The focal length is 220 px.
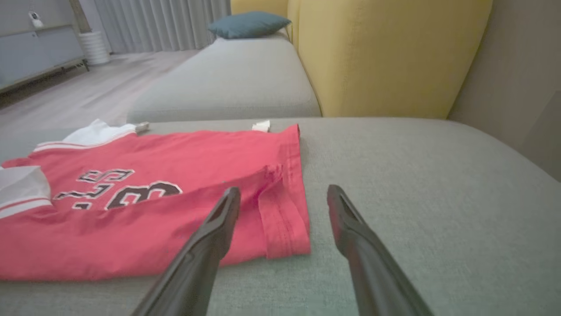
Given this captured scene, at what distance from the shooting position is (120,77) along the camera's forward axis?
2.132 metres

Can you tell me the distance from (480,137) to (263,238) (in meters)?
0.425

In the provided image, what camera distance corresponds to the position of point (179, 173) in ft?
0.870

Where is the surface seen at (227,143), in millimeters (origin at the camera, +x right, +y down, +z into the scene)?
(-79, -48, 320)

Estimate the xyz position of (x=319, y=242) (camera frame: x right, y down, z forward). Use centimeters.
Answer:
(3.5, 6.1, 19.6)

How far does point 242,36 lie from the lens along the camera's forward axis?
4.613ft

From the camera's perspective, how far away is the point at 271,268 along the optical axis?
0.179m

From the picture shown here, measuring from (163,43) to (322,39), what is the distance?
3.571 meters

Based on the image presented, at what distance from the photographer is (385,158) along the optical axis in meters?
0.297

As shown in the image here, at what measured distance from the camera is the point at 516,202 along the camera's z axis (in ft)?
0.767

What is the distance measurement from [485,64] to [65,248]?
75.2 cm

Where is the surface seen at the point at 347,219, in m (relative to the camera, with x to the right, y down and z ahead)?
(0.026, 0.017, 0.086)

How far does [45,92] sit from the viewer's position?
1858 millimetres

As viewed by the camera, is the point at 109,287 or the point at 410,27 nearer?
the point at 109,287

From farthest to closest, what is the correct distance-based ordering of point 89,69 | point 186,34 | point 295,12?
point 186,34, point 89,69, point 295,12

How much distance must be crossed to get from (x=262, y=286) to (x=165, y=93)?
24.72 inches

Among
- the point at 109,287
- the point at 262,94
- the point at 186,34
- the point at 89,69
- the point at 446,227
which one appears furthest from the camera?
the point at 186,34

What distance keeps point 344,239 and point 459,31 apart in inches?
22.34

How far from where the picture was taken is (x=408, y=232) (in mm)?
203

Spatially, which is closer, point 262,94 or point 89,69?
point 262,94

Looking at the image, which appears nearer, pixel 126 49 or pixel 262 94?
pixel 262 94

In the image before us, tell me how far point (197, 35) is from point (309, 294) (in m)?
3.906

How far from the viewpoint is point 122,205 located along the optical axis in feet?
0.748
